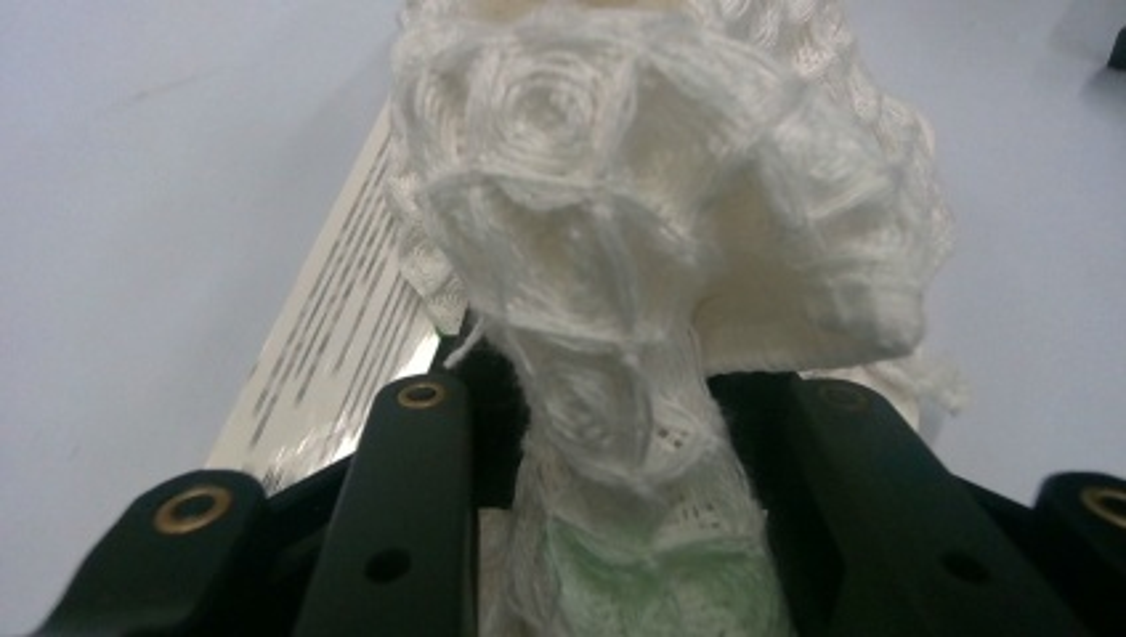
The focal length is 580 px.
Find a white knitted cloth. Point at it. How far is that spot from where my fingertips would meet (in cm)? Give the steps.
Where the fingertips would meet: pixel (612, 357), depth ≈ 11.4 cm
White knitted cloth: pixel (667, 203), depth ≈ 6.5 cm
Ahead = object depth - fingertip depth = 6.5 - 11.4 = -4.9 cm
Right of the fingertips ≈ 0.2 cm
Down from the fingertips ≈ -2.1 cm
Total distance = √(ahead² + right² + down²) = √((-4.9)² + 0.2² + (-2.1)²) = 5.3 cm
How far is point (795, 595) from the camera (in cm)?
7.0
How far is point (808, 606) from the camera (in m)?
0.07
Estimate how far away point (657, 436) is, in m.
0.07
